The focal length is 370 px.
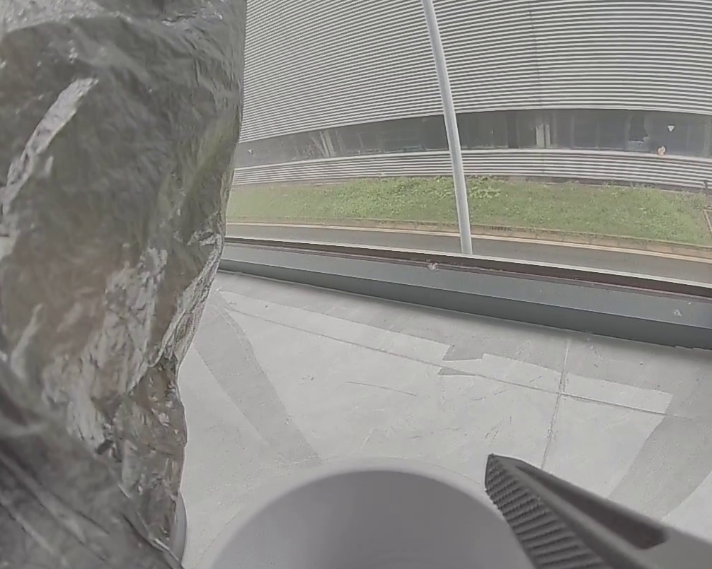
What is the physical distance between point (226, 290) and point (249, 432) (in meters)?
0.41

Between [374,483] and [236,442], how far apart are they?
13.84 inches

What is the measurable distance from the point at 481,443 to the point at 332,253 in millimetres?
473

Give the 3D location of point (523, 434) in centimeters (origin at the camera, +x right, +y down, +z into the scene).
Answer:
(20.8, 18.2, 41.6)

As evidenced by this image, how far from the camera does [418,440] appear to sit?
45.0 cm

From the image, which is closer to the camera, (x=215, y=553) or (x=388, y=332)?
(x=215, y=553)

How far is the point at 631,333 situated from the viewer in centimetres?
45.5

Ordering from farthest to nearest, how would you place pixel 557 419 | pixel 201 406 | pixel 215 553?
pixel 201 406
pixel 557 419
pixel 215 553

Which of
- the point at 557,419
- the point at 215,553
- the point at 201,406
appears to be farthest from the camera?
the point at 201,406

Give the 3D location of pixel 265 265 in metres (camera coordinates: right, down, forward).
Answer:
(-0.204, -0.043, 0.806)

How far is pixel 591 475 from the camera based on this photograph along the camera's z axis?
355 mm

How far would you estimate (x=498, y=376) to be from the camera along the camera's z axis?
0.49m

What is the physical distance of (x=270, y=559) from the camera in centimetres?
21.4

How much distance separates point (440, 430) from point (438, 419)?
16 millimetres

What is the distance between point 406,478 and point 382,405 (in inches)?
11.05

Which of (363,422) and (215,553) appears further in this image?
(363,422)

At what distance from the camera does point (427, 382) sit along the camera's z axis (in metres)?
0.51

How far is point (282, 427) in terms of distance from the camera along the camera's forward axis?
0.51 metres

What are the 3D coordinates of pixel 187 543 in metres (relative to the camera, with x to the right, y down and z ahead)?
(-0.213, 0.345, 0.389)

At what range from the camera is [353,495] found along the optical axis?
23.3cm

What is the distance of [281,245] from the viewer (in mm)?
848

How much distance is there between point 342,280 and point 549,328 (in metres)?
0.37

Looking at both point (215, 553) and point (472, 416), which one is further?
point (472, 416)
